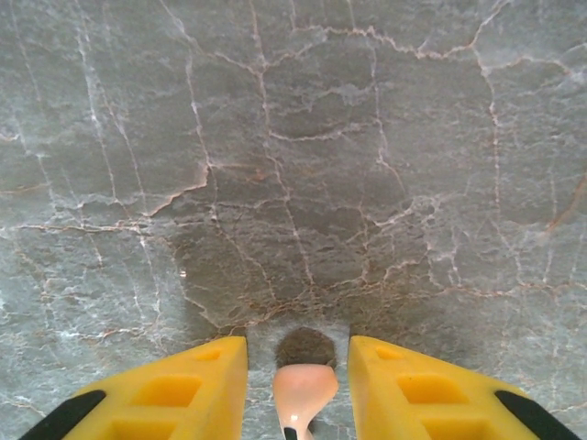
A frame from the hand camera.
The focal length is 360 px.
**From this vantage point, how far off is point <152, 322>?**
approx. 92 mm

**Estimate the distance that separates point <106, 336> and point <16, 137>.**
approx. 53 mm

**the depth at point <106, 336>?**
approx. 94 mm

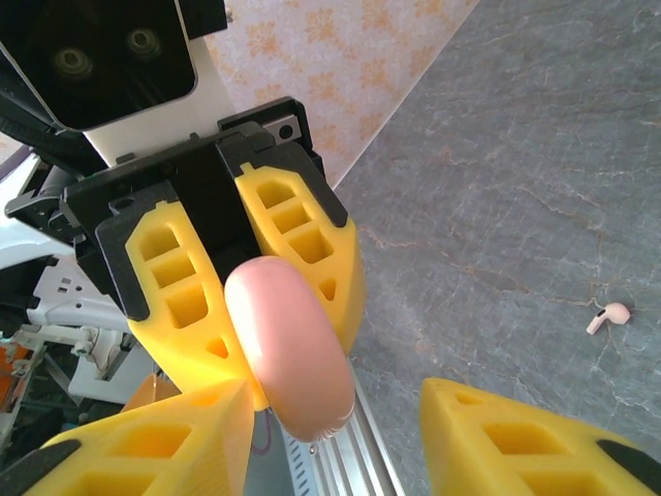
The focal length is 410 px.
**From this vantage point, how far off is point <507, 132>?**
approx. 466 mm

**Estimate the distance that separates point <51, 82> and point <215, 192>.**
approx. 61 mm

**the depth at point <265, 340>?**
approx. 87 mm

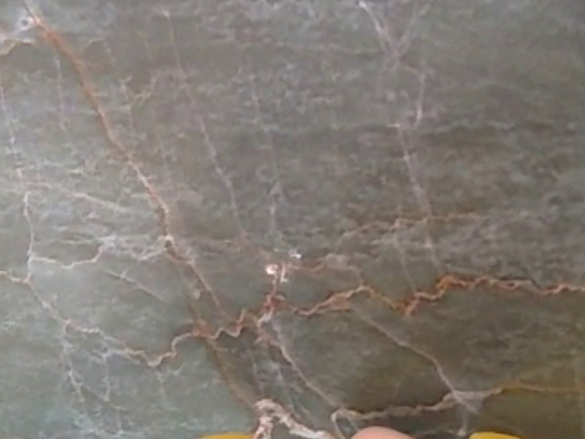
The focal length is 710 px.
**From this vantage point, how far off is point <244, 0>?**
approx. 85 mm

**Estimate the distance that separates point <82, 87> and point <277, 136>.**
approx. 31 mm

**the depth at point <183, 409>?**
approx. 115 mm

